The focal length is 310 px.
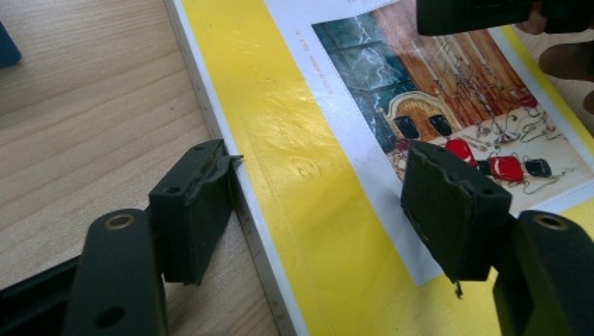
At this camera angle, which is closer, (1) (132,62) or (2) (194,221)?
(2) (194,221)

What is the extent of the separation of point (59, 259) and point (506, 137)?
0.556 feet

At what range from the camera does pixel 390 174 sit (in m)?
0.113

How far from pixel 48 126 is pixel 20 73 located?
0.086ft

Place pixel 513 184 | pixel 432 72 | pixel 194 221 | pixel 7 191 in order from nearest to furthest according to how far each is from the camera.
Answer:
pixel 194 221, pixel 7 191, pixel 513 184, pixel 432 72

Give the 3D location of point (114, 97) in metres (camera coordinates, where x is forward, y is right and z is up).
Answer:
(0.116, -0.070, 0.027)

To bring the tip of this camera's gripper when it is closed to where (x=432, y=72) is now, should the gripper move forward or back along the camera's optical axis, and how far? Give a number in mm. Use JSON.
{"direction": "forward", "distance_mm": 28}

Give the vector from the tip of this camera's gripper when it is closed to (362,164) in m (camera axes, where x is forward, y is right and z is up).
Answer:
(0.001, 0.014, 0.003)

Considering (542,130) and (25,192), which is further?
(542,130)

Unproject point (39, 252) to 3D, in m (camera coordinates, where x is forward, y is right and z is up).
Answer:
(0.085, -0.073, -0.024)

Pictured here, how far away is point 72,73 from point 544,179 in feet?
0.635

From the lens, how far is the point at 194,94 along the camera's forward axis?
126 mm

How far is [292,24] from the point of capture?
0.138 meters

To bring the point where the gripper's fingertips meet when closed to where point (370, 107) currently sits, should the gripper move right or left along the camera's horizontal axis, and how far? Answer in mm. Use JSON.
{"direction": "right", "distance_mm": 21}

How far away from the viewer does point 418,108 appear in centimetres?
13.0

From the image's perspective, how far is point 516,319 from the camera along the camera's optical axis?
0.062m

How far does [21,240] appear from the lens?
8.6 centimetres

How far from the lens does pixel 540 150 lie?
13.1cm

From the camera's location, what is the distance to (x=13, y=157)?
0.314 feet

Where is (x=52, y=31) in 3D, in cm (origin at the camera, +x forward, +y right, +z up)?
(12.2, -9.9, 5.5)

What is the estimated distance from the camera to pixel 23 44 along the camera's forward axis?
11.6 cm

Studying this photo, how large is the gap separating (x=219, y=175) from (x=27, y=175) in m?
0.064

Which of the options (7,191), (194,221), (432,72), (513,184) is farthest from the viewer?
(432,72)

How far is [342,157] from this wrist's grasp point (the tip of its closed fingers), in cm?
0.9

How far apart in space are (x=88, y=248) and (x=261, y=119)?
0.069 metres
